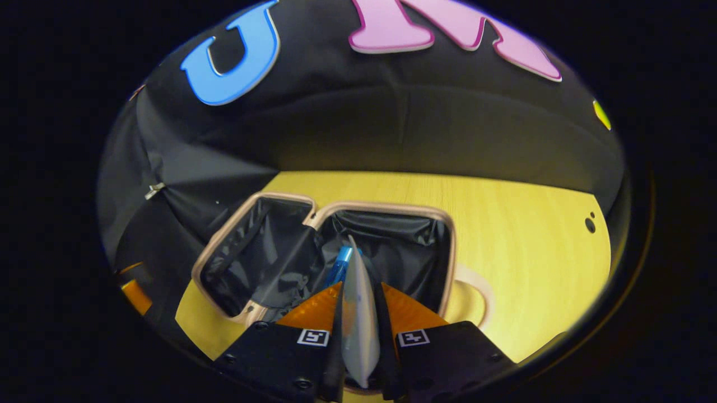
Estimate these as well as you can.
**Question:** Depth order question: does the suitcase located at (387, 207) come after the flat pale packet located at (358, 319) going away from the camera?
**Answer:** yes

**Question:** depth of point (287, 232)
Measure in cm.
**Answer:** 29.9 cm

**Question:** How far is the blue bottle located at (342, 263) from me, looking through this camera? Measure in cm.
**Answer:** 26.6 cm

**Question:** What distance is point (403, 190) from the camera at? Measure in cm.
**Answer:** 40.1 cm

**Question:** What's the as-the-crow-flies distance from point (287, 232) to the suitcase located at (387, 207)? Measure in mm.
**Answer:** 181 mm

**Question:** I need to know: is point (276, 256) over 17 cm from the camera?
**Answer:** yes

